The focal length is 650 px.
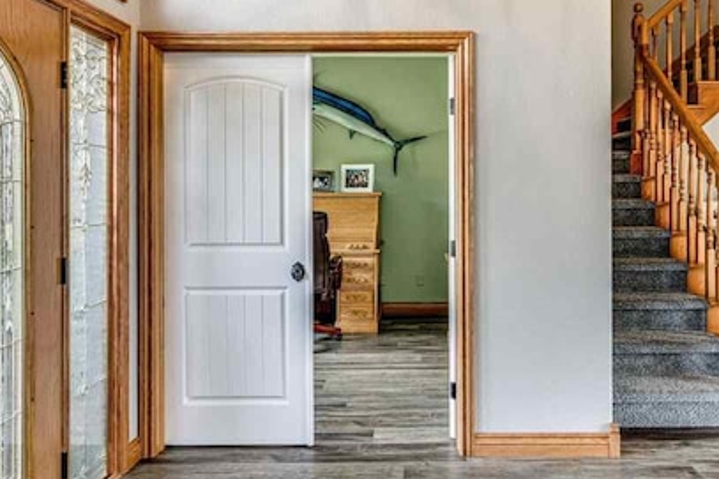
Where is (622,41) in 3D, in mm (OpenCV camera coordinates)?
(2717, -2044, 6373)

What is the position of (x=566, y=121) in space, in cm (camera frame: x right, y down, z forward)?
(103, -59, 311)

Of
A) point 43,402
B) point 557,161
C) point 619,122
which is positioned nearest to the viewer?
point 43,402

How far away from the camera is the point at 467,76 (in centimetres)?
314

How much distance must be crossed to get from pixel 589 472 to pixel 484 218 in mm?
1301

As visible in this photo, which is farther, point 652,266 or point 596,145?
point 652,266

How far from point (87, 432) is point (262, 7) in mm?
2115

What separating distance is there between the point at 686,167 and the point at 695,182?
124 mm

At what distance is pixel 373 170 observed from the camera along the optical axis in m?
6.97

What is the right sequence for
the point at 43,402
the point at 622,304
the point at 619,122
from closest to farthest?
1. the point at 43,402
2. the point at 622,304
3. the point at 619,122

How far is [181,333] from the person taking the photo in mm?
3529

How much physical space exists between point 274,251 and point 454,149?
1071mm

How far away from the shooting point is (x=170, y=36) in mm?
3326

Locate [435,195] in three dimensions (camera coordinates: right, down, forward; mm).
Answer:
(826, -478, 6951)

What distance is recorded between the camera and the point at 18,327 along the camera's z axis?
8.29 feet

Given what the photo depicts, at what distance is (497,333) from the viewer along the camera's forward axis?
322cm

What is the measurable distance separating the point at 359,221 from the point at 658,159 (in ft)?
9.76

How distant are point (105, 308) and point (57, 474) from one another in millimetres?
741

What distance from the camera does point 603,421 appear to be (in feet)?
10.5

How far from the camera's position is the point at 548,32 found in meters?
3.10

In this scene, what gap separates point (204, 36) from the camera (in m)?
3.31

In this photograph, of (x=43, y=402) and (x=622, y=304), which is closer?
(x=43, y=402)

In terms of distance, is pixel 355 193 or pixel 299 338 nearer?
pixel 299 338
